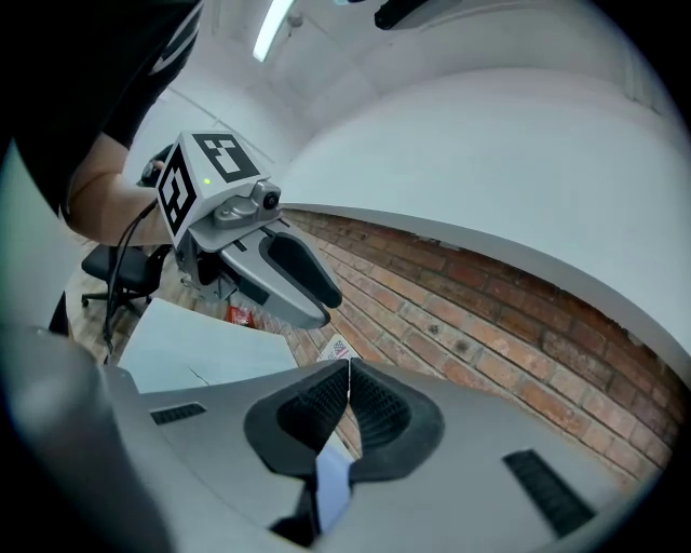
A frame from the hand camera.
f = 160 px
distance to the spot at pixel (278,179) minus distance to the spot at pixel (295,366):
203.3 cm
the spot at pixel (213,298) camera depth:
14.2 cm
the spot at pixel (437,172) range from camera:
46.1 cm
3D dist the spot at pixel (213,298) to the spot at pixel (287,133):
372.4 cm
depth diff the spot at pixel (287,133) - the spot at pixel (333,167):
133.7 cm
the spot at pixel (468,267) camera range:
43.3 cm
d(the spot at pixel (468,267), the spot at pixel (278,179)):
338.9 cm
